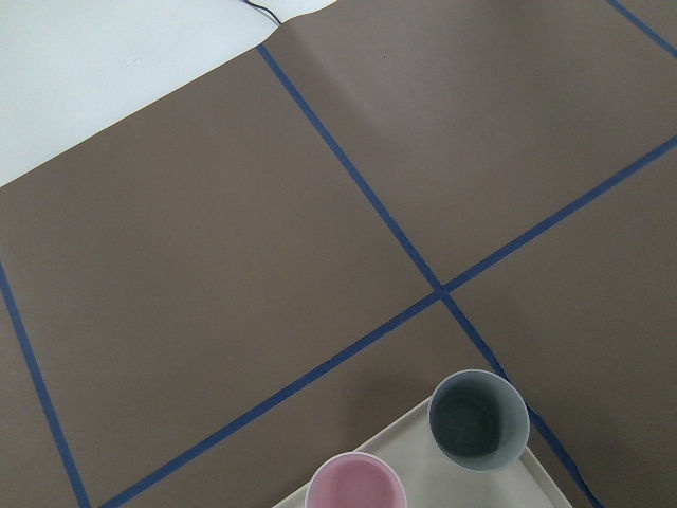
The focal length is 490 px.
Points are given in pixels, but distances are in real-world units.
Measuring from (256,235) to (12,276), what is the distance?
0.28m

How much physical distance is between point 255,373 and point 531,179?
35.7 cm

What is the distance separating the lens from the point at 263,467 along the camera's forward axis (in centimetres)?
46.0

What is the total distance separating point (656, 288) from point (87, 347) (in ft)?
1.91

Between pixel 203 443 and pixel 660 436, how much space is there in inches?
16.50

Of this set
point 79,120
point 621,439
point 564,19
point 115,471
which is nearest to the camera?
point 621,439

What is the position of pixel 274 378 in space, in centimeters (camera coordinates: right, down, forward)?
(-6.4, 12.0, 48.7)

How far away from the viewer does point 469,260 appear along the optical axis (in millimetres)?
510

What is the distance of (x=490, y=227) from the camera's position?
0.52 meters

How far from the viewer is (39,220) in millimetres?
574

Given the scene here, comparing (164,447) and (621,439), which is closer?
(621,439)

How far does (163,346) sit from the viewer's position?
0.51m

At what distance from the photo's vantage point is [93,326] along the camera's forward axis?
0.52 meters

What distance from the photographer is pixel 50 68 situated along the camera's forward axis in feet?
2.60

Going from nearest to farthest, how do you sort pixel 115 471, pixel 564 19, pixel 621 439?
pixel 621 439 → pixel 115 471 → pixel 564 19

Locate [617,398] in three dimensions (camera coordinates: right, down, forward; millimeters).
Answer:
(256, 130, 452)

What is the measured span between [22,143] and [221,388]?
536 millimetres

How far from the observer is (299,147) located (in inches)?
22.69

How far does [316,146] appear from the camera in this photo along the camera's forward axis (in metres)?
0.57

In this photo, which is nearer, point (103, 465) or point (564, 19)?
point (103, 465)

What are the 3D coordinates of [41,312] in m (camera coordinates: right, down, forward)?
(-0.324, 0.061, 0.534)

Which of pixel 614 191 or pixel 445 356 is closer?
pixel 445 356

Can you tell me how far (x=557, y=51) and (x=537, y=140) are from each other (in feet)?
0.42
